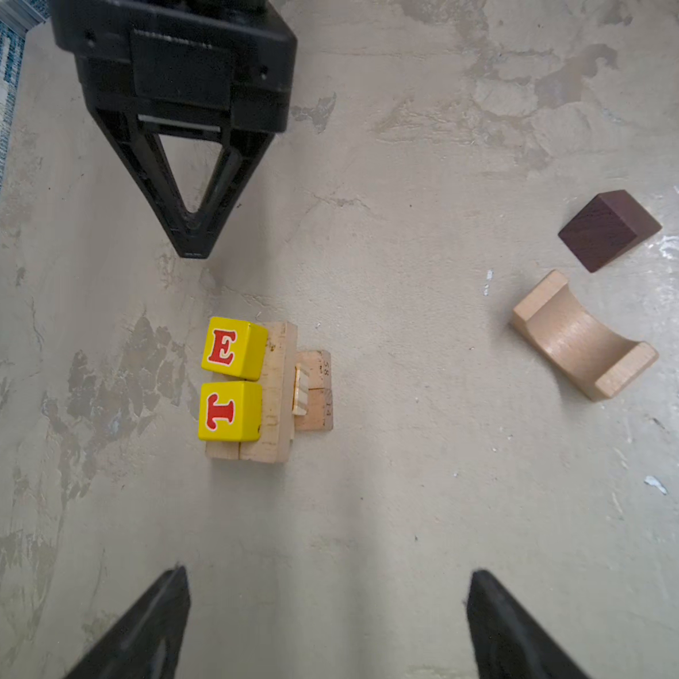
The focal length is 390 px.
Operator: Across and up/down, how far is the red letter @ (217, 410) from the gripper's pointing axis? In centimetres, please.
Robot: Left by 5.8 centimeters / down by 4.1 centimeters
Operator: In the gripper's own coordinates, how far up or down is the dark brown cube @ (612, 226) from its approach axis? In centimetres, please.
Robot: Up by 4.3 centimeters
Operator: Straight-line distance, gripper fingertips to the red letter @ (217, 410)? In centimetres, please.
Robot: 13.0 centimeters
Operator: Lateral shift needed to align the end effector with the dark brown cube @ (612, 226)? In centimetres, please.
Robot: Right by 15.4 centimeters
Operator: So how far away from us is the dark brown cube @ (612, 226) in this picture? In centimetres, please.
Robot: 20.5 centimeters
